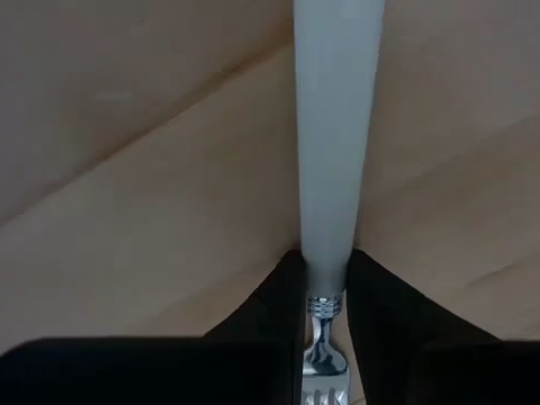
How far away does pixel 484,138 sit from the point where this was shot (inches)? Digits only.
3.0
depth of pixel 323,361 relative to pixel 497,96, how much more
Measure in inches. Digits only.
1.4
In this picture, how far from the camera is pixel 100,160 (inches)? Digits only.
3.1
In this picture, how far from the camera is pixel 419,107 (inches)? Digits only.
2.9
Range to pixel 295,356 (inches)? Digits only.
2.6
Tell me how far into the scene pixel 199,35 sits, measured from the camera. Measure in inches. Digits only.
2.7
Roughly how far is pixel 419,107 from pixel 497,96 in the actual scene (inches)? Digits only.
0.7
